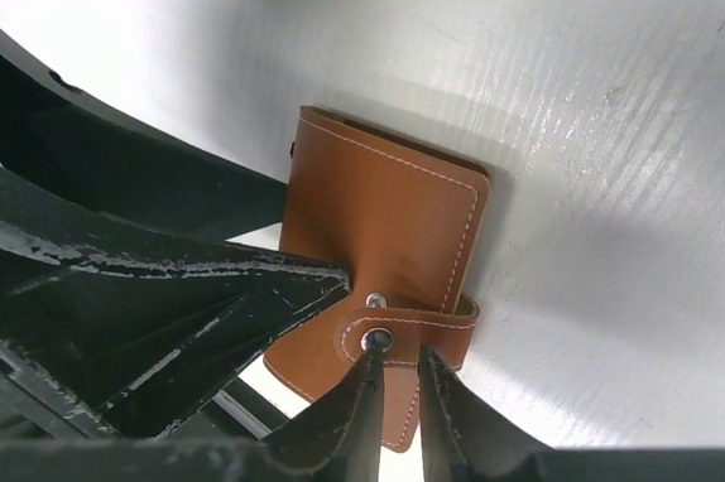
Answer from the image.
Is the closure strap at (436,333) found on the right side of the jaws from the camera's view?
Yes.
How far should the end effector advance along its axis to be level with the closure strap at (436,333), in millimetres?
10 mm.
